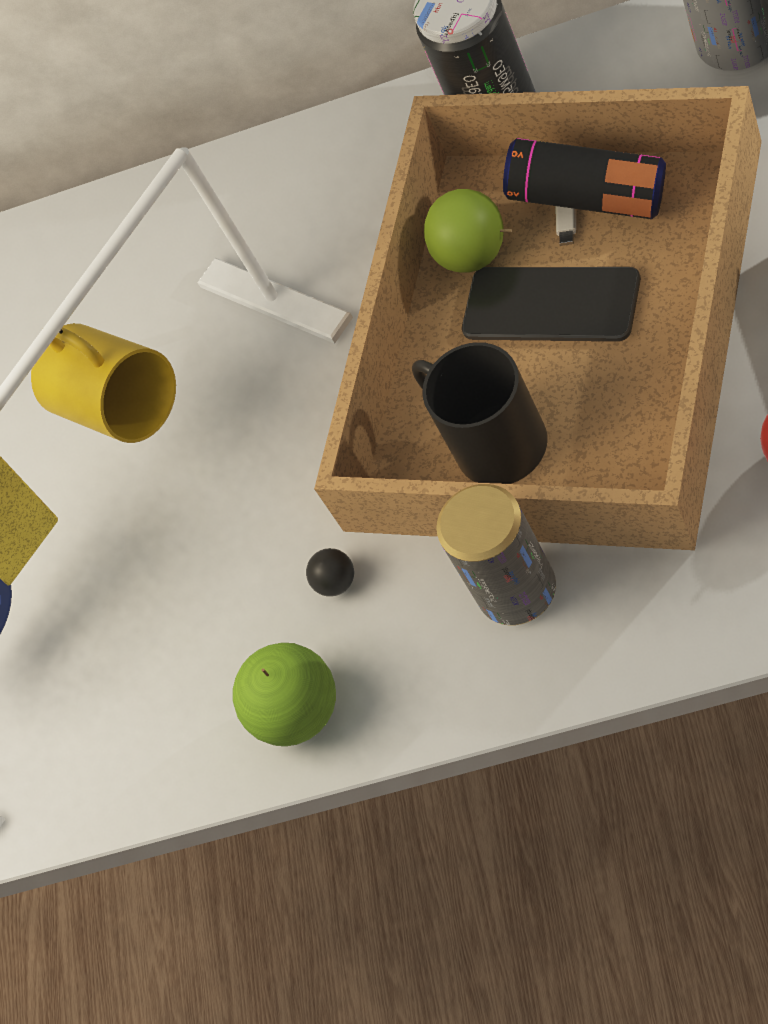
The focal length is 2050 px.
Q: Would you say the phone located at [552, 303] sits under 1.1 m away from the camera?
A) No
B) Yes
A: A
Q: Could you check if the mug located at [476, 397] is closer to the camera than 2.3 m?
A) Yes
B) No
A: A
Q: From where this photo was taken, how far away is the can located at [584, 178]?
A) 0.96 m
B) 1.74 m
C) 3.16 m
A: B
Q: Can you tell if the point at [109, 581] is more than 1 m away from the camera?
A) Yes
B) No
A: A
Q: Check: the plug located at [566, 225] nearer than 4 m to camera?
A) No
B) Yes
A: B
